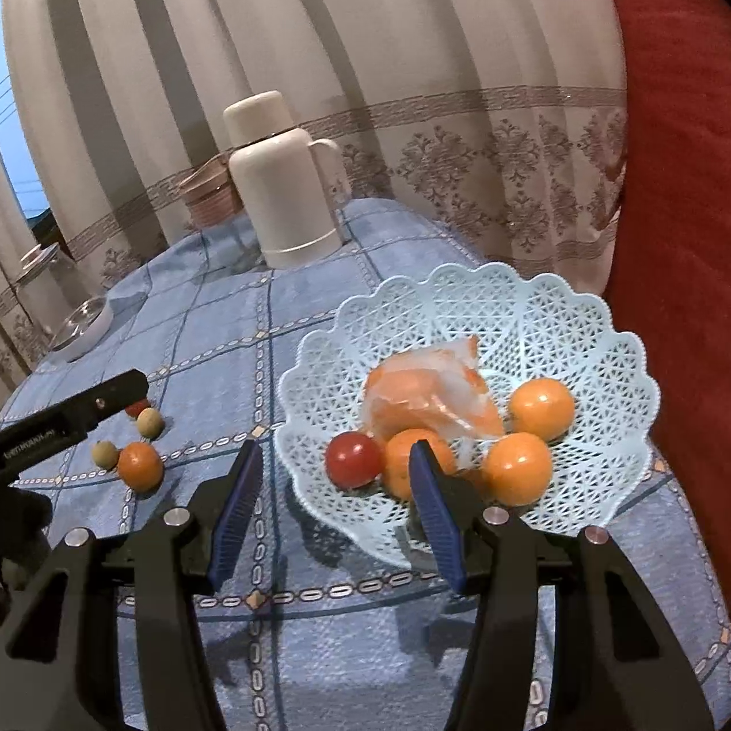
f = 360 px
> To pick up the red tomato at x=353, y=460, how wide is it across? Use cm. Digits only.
3.0
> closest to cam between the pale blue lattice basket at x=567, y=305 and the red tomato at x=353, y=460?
red tomato
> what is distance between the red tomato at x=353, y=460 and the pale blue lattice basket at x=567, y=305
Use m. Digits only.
0.176
